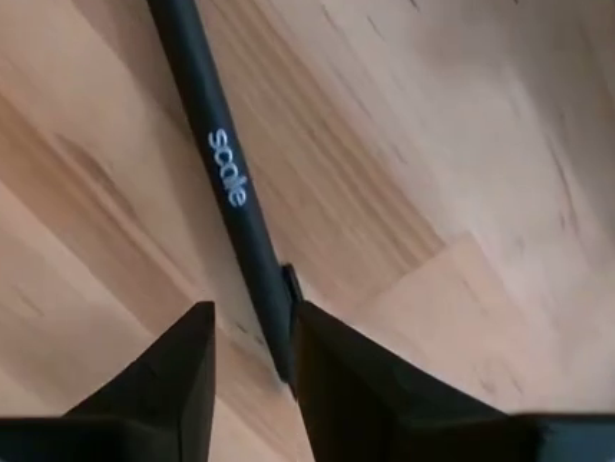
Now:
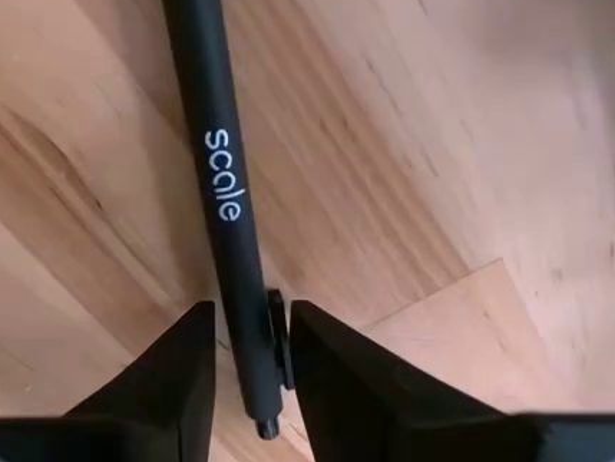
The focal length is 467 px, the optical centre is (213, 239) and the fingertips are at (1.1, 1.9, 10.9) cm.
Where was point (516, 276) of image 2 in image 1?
[485, 247]
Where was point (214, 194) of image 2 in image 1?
[222, 185]
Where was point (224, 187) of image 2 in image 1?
[229, 178]
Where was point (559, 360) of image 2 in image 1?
[535, 321]
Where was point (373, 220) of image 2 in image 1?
[359, 206]
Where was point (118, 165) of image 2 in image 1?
[142, 169]
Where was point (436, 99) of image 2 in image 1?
[396, 102]
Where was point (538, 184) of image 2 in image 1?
[490, 167]
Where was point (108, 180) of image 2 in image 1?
[135, 184]
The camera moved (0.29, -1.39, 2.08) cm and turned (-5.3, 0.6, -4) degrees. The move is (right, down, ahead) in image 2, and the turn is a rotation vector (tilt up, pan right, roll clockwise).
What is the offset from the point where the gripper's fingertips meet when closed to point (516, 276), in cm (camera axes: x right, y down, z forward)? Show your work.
Same point in image 1: (485, 247)
Lens distortion: small
Corrected for the turn = (485, 247) rotated by (5.3, -0.6, 4) degrees = (479, 223)
Disparity in y = 223 - 276 = -53 px
Pixels from centre = 223 - 239 = -16 px
Depth = (focal length * move down - pixels from centre * move ahead) / disparity = (467 * (-1.39) - (-16) * 2.08) / (-53) = (-649.13 - (-33.28)) / (-53) = -615.85 / (-53) = 11.6 cm
Right of the camera = (x - centre x) * depth / focal length = (516 - 213) * 11.6 / 467 = 7.5 cm
Down from the camera = (y - centre y) * depth / focal length = (276 - 239) * 11.6 / 467 = 0.9 cm
Offset = (right, down, depth) - fingertips = (7.5, 0.9, 11.6) - (1.1, 1.9, 10.9) = (6.4, -1.0, 0.7) cm
Would the fingertips close on that exact spot? no
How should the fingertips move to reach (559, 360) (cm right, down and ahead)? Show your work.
Same point in image 1: (535, 321)
Lens distortion: small
Corrected for the turn = (535, 321) rotated by (5.3, -0.6, 4) degrees = (519, 298)
Disparity in y = 298 - 360 = -62 px
Pixels from centre = 298 - 239 = 59 px
Depth = (focal length * move down - pixels from centre * move ahead) / disparity = (467 * (-1.39) - 59 * 2.08) / (-62) = (-649.13 - 122.72) / (-62) = -771.85 / (-62) = 12.4 cm
Right of the camera ~ 9.3 cm
Down from the camera ~ 3.3 cm
Offset = (right, down, depth) - fingertips = (9.3, 3.3, 12.4) - (1.1, 1.9, 10.9) = (8.2, 1.4, 1.5) cm
Would the fingertips close on that exact spot? no
